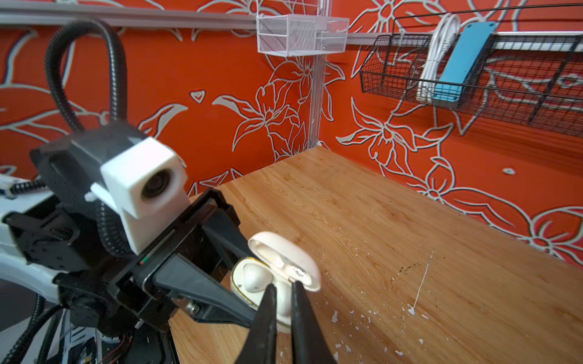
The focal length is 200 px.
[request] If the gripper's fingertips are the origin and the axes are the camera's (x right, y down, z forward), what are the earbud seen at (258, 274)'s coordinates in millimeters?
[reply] (-15, 7, 32)
